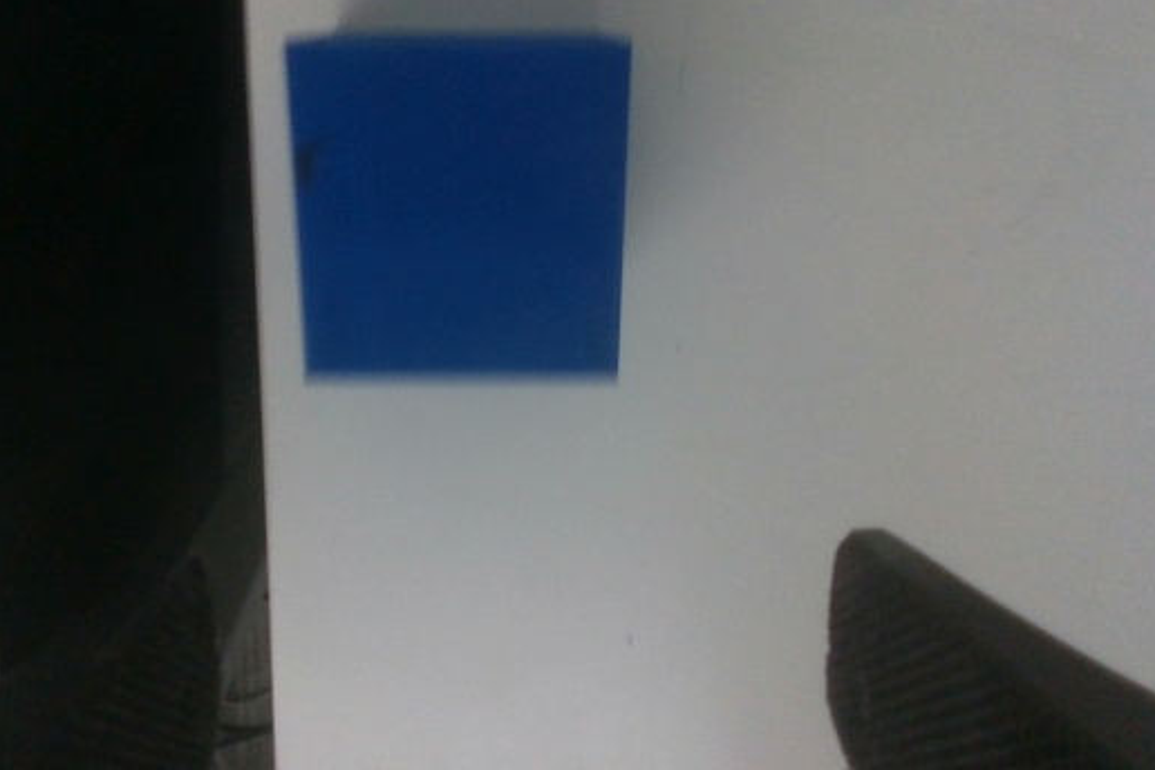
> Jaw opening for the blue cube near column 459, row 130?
4.8 centimetres
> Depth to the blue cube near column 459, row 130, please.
14.5 centimetres
